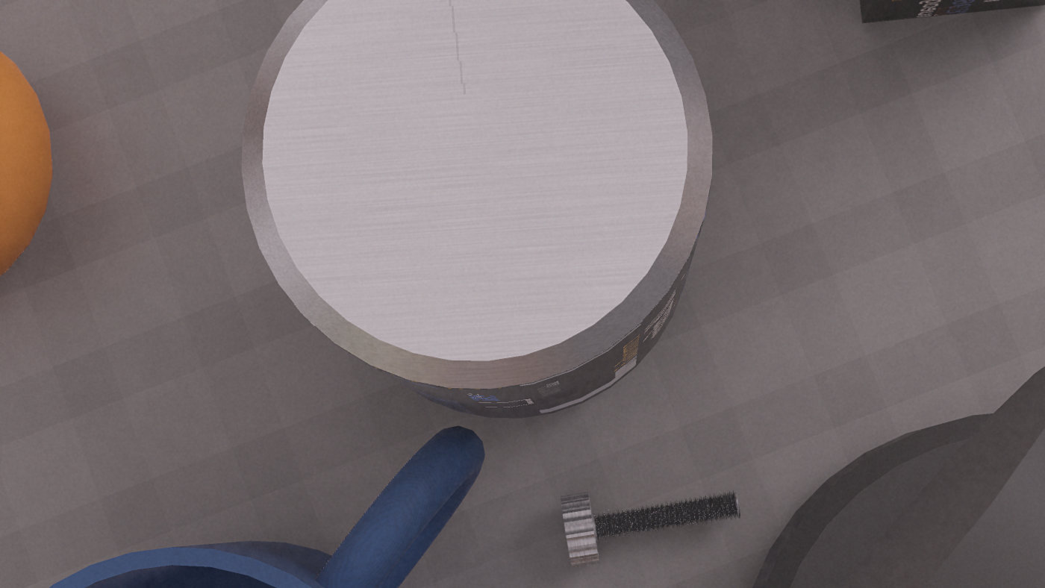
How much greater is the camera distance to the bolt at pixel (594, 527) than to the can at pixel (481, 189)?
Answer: 9.3 cm.
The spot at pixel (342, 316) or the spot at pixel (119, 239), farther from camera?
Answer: The spot at pixel (119, 239).
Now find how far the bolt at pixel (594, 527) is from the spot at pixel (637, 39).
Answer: 12.6 cm.
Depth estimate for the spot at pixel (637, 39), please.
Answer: 32.2 cm.
